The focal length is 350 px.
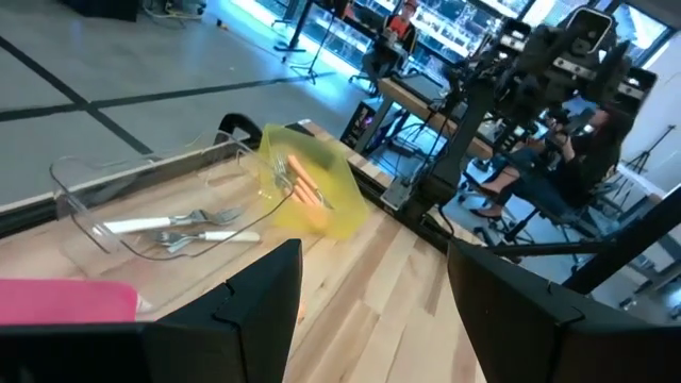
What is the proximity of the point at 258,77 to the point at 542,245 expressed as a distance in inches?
128.66

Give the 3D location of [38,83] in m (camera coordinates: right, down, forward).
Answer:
(-1.656, -0.604, 1.851)

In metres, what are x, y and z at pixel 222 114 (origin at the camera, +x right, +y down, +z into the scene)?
(-0.901, -0.599, 2.557)

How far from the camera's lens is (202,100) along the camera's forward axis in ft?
8.436

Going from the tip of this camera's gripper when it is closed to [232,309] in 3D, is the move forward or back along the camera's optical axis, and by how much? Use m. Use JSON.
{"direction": "back", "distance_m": 0.046}

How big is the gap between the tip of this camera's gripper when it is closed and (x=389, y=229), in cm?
66.8

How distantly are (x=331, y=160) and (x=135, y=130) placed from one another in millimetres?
1623

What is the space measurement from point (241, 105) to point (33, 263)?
262.1 cm

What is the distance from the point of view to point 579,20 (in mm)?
422

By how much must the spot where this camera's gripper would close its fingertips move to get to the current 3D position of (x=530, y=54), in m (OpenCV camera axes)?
(0.215, -0.188, 0.304)

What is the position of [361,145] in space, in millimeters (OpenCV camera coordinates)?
(118, -339, 2363)

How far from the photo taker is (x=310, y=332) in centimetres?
46.2

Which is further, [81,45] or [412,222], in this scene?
[81,45]

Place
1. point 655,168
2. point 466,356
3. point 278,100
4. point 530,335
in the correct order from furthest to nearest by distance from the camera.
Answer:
point 655,168 > point 278,100 > point 466,356 > point 530,335

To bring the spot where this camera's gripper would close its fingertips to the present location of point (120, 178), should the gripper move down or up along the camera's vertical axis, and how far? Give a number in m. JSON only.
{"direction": "up", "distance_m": 0.043}

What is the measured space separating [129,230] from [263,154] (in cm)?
32.6

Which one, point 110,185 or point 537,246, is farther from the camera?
point 537,246

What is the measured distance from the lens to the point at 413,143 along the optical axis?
318.7 cm

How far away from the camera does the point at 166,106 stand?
227.4cm

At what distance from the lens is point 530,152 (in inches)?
89.13

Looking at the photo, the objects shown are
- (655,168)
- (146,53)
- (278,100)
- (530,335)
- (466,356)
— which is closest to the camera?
(530,335)

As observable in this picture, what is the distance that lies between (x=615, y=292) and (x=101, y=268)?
4.281 meters

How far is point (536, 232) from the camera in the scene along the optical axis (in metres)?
3.085

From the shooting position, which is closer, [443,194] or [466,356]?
[466,356]

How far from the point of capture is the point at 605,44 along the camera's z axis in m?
0.417

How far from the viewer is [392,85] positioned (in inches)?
81.24

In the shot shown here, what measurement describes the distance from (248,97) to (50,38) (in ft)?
4.375
